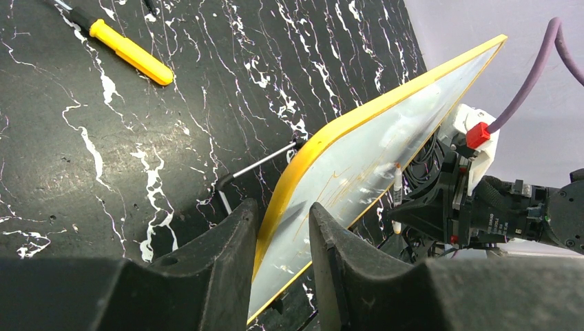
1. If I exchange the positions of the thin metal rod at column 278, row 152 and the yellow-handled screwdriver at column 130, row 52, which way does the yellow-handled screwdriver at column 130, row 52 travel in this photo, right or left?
right
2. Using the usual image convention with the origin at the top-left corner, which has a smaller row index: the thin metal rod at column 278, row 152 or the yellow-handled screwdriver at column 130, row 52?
the yellow-handled screwdriver
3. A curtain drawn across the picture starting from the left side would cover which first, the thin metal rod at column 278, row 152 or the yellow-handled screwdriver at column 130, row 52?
the yellow-handled screwdriver
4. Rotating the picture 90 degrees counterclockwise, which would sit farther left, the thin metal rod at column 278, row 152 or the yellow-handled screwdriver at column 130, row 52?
the yellow-handled screwdriver
